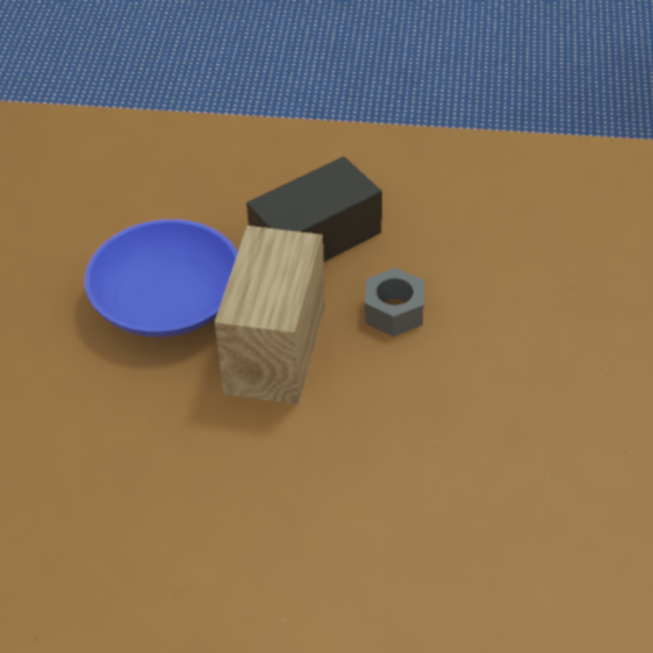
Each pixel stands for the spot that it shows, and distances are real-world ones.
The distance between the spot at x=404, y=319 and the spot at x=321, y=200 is 10.5 centimetres.
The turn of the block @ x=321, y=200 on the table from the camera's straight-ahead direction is 57°.
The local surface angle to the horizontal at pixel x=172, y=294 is 0°.
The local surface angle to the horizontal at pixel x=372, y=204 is 89°.
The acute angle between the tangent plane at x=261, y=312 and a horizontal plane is 0°.
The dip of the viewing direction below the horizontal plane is 48°.
